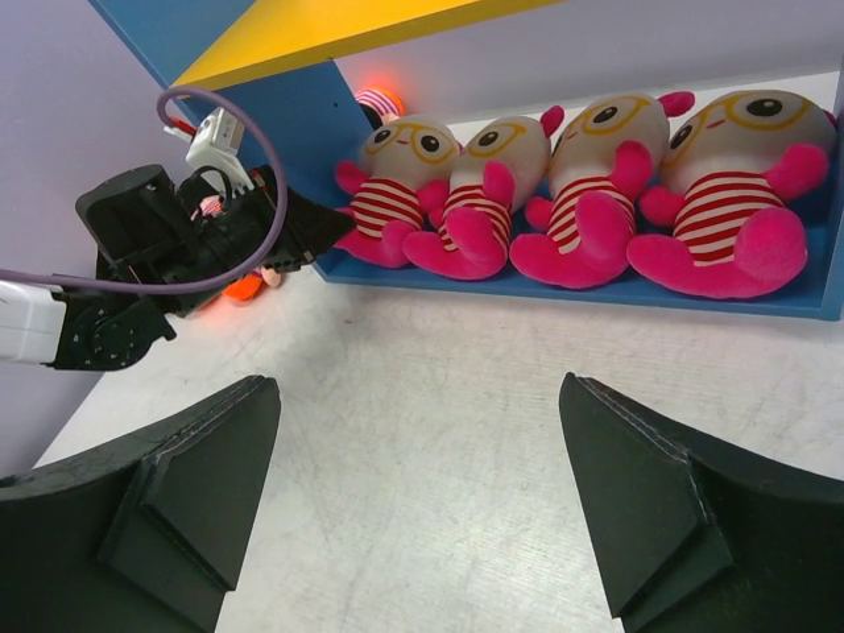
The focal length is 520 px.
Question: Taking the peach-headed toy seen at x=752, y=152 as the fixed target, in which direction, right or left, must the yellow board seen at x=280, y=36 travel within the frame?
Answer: Right

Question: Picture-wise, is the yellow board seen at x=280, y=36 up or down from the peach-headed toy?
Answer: Up

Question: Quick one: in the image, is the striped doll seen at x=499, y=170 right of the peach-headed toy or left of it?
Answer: Left

